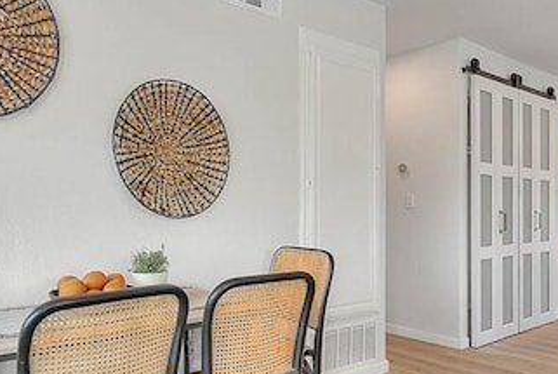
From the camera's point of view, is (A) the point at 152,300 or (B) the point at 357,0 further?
(B) the point at 357,0

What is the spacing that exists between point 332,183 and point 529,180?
9.16 feet

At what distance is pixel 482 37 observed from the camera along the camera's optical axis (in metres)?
4.47

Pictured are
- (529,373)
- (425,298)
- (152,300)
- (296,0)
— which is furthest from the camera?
(425,298)

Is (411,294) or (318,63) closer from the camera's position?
(318,63)

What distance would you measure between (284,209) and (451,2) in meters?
1.93

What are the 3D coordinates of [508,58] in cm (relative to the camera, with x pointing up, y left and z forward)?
(115, -206, 504)

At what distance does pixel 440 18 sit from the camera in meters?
4.01

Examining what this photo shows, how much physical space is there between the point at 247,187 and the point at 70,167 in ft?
3.31

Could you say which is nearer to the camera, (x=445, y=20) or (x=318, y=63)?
(x=318, y=63)

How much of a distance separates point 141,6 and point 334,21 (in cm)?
140

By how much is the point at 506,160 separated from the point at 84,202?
4.00 metres

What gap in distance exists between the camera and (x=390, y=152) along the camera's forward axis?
4.92 metres

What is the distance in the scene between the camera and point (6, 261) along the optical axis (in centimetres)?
187

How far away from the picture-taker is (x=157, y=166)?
2.35 metres

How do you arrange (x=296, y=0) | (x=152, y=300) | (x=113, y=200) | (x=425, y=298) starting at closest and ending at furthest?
(x=152, y=300)
(x=113, y=200)
(x=296, y=0)
(x=425, y=298)

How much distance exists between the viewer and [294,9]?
10.2 ft

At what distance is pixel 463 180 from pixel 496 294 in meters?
1.14

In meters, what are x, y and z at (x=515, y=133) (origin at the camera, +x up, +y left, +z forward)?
(0.47, -2.13, 5.01)

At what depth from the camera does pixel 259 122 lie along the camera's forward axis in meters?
2.87

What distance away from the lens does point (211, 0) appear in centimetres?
269

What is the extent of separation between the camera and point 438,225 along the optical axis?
452 cm

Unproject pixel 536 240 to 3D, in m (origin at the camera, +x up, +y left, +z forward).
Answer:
(-0.56, -2.50, 5.31)
